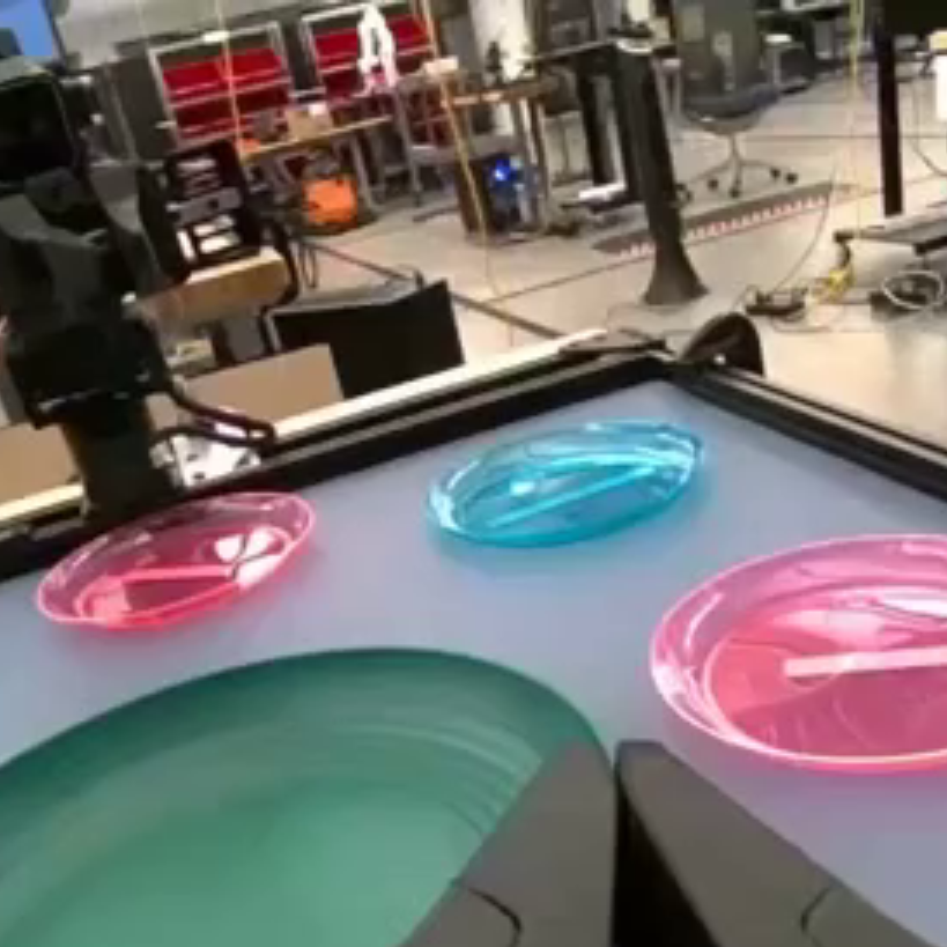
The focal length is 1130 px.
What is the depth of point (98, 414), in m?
0.680
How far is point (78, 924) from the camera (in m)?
0.353
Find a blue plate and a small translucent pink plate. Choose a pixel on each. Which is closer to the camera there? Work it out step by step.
Blue plate: pixel (560, 487), depth ≈ 61.8 cm
Small translucent pink plate: pixel (868, 653), depth ≈ 41.1 cm
Depths: 41.1 < 61.8
Closer: small translucent pink plate
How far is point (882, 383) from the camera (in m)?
3.227
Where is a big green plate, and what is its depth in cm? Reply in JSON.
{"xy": [192, 865], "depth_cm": 37.0}
